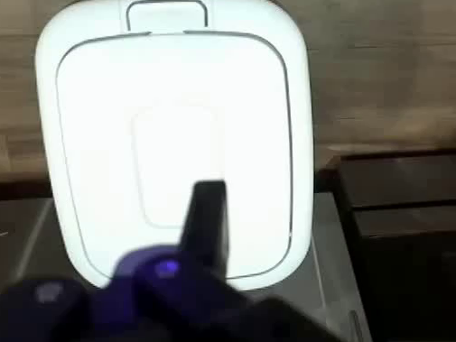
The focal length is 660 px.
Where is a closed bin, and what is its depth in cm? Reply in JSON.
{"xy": [176, 128], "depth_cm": 75.0}
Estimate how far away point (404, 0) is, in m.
1.30
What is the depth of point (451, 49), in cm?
134.2
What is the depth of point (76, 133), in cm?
74.1
